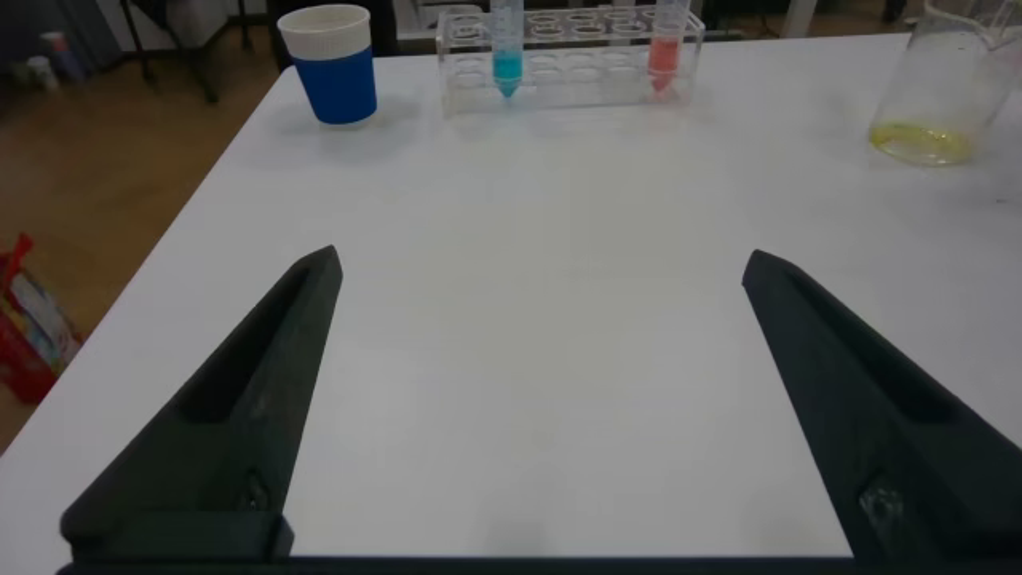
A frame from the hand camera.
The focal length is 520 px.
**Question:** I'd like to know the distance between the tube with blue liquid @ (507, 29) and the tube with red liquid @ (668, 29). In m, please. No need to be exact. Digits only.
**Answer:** 0.14

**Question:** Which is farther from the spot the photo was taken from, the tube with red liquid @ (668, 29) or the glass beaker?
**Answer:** tube with red liquid

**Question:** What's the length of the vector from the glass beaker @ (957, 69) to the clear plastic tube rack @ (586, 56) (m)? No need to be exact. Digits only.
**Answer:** 0.31

